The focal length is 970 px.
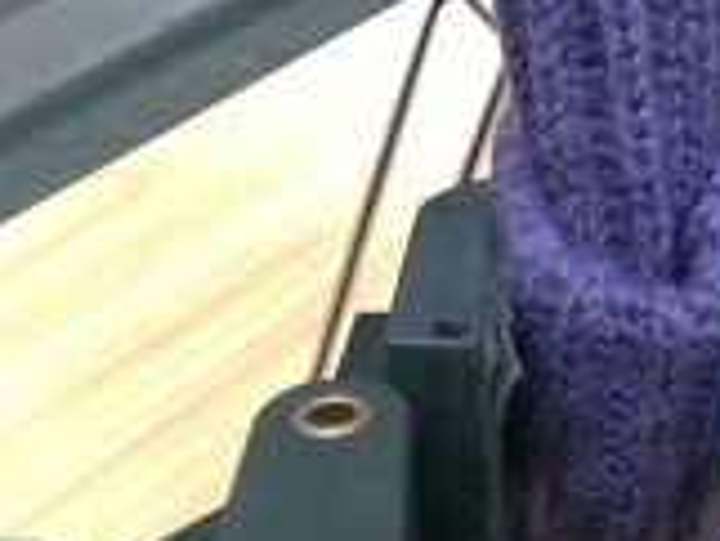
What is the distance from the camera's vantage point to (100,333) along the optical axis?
0.402m

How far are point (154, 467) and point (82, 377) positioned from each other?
0.169 feet

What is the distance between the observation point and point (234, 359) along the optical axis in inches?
15.10

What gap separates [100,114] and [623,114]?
1.361m

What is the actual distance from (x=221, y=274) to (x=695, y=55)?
34.9 cm

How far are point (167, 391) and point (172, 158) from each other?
0.402ft

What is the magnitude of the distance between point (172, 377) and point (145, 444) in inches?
1.09

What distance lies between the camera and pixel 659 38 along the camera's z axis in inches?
2.75

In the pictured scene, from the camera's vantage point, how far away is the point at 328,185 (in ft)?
1.413

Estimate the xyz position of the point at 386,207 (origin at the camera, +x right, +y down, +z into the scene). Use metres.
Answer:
(0.013, -0.027, 0.417)

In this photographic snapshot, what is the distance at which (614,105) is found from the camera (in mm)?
73

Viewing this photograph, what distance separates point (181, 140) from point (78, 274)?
0.080 m

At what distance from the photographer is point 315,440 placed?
0.068 m

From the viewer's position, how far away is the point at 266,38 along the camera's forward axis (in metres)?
1.412

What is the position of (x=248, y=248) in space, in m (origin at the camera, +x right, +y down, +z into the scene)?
(-0.045, -0.010, 0.416)

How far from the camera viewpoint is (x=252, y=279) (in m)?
0.406

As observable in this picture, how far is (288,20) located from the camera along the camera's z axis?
4.685 feet

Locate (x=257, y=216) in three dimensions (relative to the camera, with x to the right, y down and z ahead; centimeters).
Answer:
(-4.2, -2.3, 42.5)
